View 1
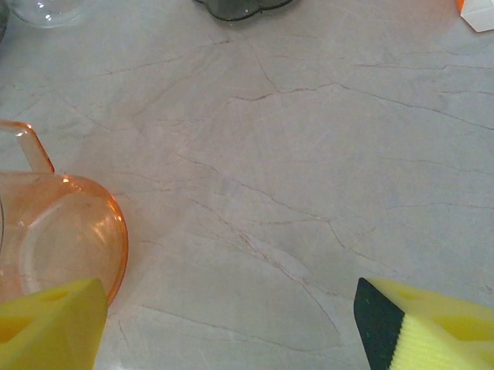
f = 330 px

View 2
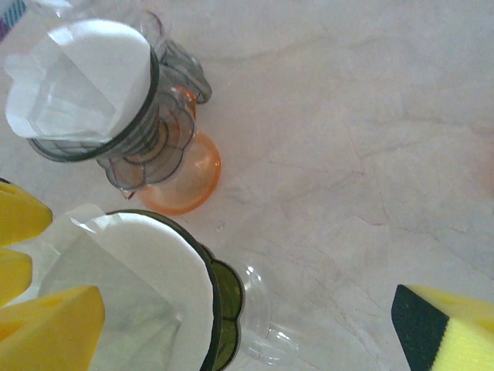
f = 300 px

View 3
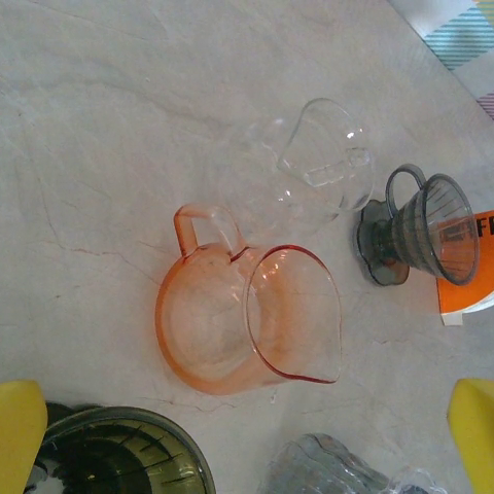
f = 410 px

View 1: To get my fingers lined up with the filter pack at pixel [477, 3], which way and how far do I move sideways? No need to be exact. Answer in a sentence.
Seen from the wrist camera, the filter pack at pixel [477, 3] is offset from the fingertips by 0.14 metres right.

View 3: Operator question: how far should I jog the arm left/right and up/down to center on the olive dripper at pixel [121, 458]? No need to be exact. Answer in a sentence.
The planar move that aligns the end effector with the olive dripper at pixel [121, 458] is 0.06 metres left and 0.09 metres down.

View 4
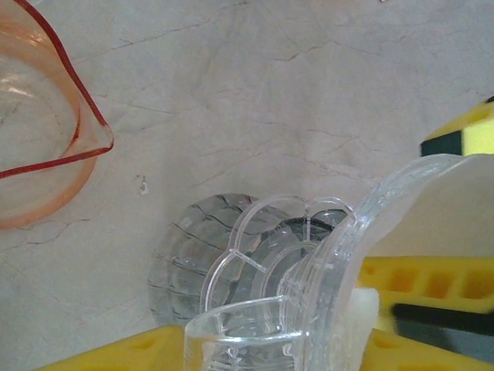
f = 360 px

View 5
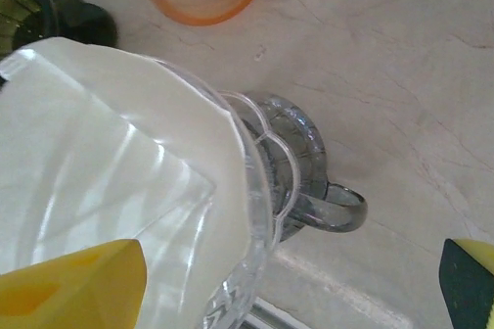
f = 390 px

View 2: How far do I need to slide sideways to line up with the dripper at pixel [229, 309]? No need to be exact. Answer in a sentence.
To line the gripper up with the dripper at pixel [229, 309], it needs to move 0.01 metres left.

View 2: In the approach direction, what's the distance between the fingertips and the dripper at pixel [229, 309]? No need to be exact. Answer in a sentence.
The remaining forward travel before the fingers are even with the dripper at pixel [229, 309] is 0.08 metres.

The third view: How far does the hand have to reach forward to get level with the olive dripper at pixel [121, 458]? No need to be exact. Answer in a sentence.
The forward offset of the olive dripper at pixel [121, 458] from the gripper's fingertips along the gripper's axis is 0.05 metres.

